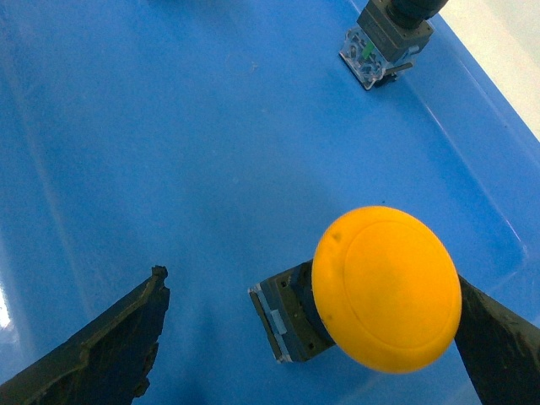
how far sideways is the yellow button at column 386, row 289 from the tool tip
1.6 centimetres right
